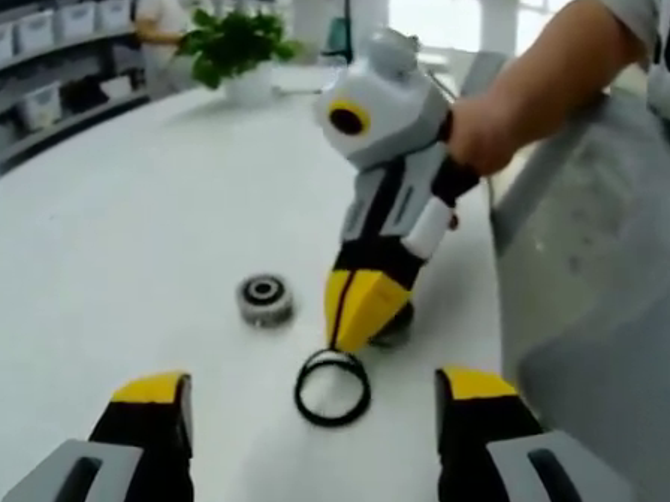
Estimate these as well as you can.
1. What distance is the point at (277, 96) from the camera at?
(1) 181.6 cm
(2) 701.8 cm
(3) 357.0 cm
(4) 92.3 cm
(4)
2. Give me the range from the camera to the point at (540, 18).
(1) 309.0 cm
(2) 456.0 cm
(1)
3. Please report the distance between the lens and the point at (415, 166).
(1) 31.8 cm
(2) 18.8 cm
(2)
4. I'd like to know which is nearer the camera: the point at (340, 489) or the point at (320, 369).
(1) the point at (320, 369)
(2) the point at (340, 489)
(2)
